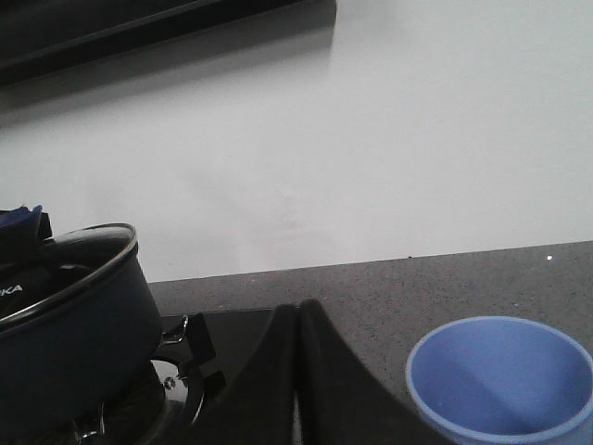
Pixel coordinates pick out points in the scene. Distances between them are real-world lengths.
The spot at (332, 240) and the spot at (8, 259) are 0.36 metres apart.
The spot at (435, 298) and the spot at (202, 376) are 0.24 metres apart.
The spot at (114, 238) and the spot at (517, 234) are 0.44 metres apart.
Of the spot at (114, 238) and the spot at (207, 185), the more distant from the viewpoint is the spot at (207, 185).
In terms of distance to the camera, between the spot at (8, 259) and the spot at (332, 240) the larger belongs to the spot at (332, 240).
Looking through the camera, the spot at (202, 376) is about 0.41 metres away.
